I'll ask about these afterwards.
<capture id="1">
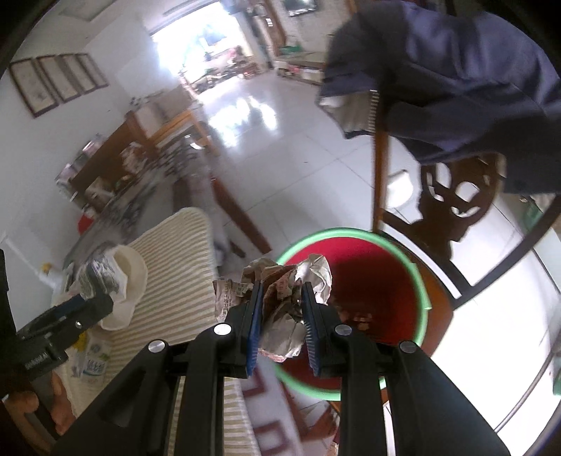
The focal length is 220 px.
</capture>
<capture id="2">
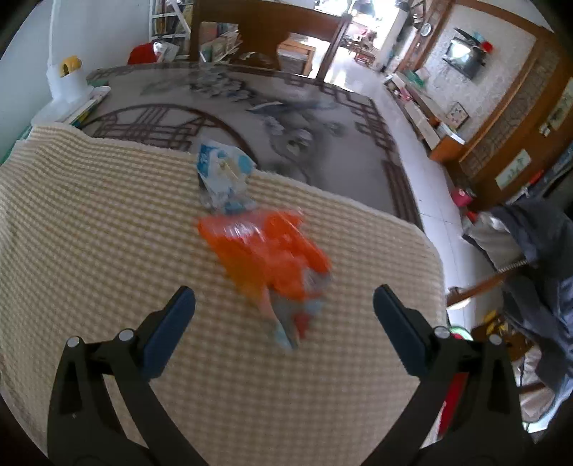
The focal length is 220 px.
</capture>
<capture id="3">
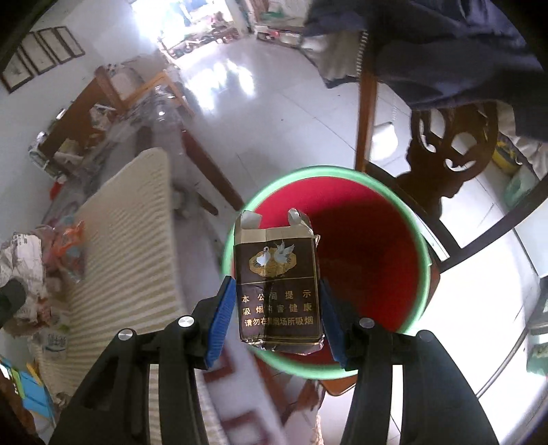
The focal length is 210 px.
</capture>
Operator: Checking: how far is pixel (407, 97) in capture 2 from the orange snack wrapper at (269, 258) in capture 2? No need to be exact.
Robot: 333 cm.
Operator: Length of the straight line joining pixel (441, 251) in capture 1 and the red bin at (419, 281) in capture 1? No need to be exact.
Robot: 22 cm.
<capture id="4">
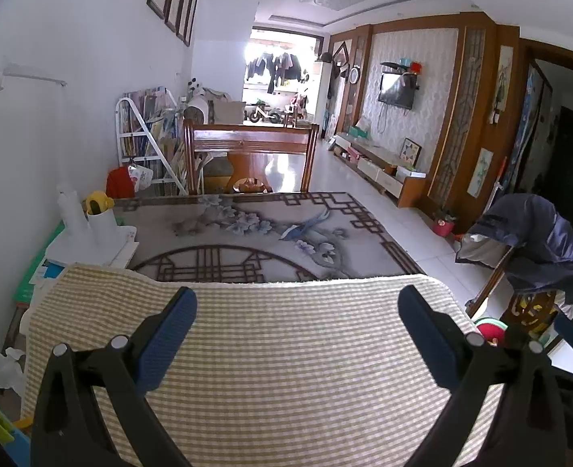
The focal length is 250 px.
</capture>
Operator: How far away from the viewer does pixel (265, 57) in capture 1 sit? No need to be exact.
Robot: 346 cm.
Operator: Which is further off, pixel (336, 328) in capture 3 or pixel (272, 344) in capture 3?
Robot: Pixel (272, 344) in capture 3.
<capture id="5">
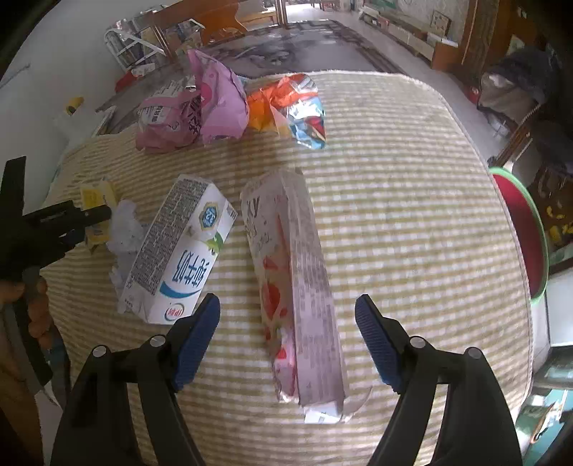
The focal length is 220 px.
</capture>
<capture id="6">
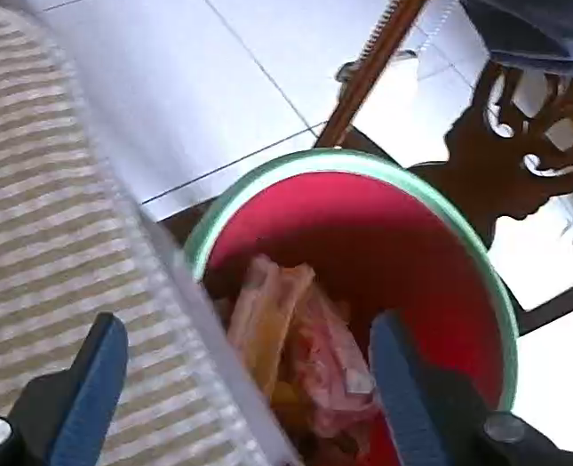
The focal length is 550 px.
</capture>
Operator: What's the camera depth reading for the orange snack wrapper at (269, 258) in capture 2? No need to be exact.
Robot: 16 cm.
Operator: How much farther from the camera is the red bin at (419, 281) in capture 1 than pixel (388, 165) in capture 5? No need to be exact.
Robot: 6 cm.
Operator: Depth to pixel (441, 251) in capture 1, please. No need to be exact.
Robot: 39 cm.
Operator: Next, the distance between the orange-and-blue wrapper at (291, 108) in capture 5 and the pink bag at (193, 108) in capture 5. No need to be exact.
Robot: 11 cm.
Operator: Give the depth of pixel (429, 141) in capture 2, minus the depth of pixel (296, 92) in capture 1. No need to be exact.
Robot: -41 cm.
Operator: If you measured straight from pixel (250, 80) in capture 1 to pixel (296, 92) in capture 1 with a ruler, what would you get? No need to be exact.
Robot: 205 cm.
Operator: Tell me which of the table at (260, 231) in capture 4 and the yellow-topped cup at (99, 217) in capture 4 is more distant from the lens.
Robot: The table.
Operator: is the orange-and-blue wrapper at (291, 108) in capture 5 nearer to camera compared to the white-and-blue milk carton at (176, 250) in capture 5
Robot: No.
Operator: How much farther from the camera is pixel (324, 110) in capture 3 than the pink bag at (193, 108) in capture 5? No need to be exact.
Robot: 110 cm.
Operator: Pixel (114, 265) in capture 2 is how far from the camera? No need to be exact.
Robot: 17 cm.
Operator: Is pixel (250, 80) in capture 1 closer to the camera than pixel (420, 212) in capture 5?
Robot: No.
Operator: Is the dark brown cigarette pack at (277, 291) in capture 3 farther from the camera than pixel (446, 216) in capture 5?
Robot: No.
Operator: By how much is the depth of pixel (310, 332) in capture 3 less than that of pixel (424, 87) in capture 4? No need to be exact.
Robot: 220 cm.
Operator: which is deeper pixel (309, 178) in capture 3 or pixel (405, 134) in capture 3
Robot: Pixel (405, 134) in capture 3.
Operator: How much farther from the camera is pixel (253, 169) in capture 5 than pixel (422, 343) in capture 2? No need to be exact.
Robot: 15 cm.
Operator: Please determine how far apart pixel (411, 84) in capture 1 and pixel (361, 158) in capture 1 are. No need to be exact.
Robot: 123 cm.
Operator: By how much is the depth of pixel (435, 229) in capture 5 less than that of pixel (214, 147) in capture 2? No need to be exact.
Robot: 6 cm.
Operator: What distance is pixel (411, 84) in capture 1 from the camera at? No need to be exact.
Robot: 21 cm.
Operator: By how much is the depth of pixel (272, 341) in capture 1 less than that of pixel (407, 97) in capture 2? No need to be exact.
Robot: 225 cm.
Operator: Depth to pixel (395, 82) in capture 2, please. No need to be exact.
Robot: 266 cm.
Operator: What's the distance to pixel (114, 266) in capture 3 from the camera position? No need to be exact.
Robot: 20 cm.
